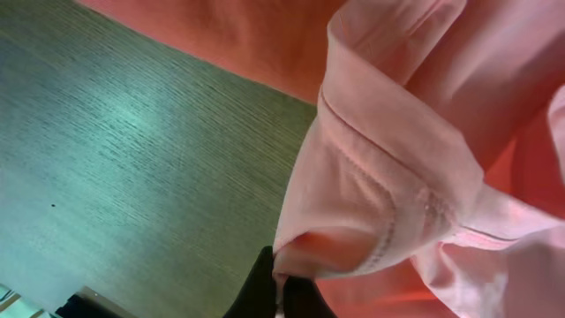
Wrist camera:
Q: Range to point <75, 43> in cm? Roughly is fine. Number only.
A: 17
Q: Depth of point <312, 91> from the viewer in cm? Roughly is fine. Number only.
A: 13
Q: Point <489, 170> or point <272, 194>: which one is farther away from the camera?
A: point <272, 194>
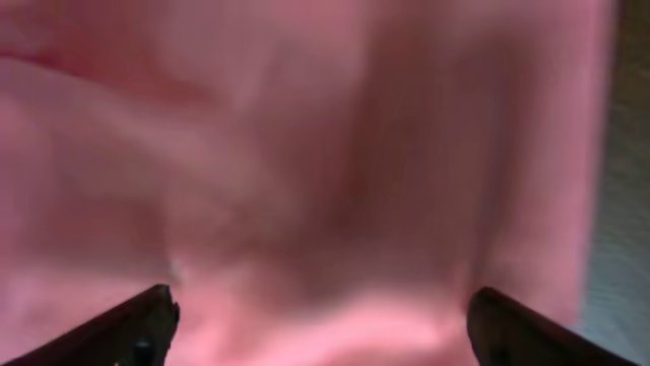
Q: Range to point <574, 168> in cm? Roughly is fine. Number only.
A: 8
Q: Depth of point <113, 230> from the viewer in cm? Roughly is fine. Number only.
A: 10
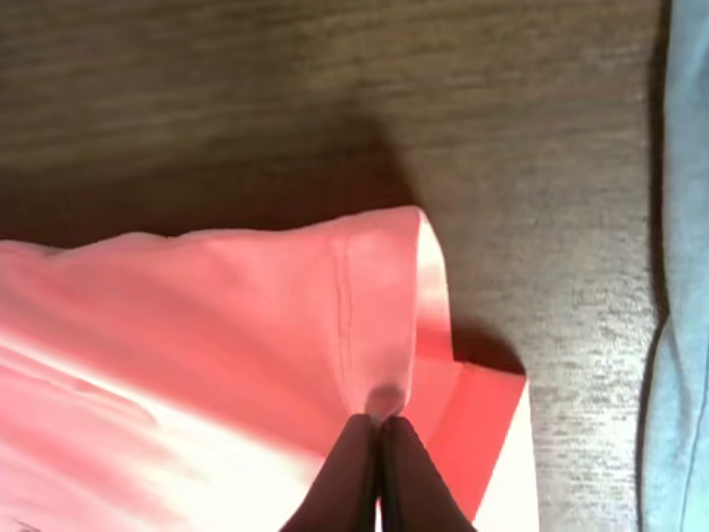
Q: Range to point <548, 152> in cm? Roughly is fine. Number only.
A: 12
Q: Depth of point <610, 402> from the viewer in cm? Roughly is fine. Number only.
A: 14
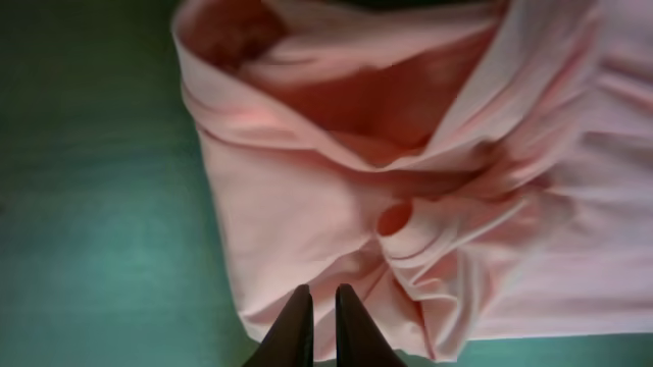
Q: Range to point <117, 18> in cm? Roughly is fine. Number only.
A: 15
Q: Depth of point <82, 102> from the viewer in cm? Roughly is fine. Number only.
A: 17
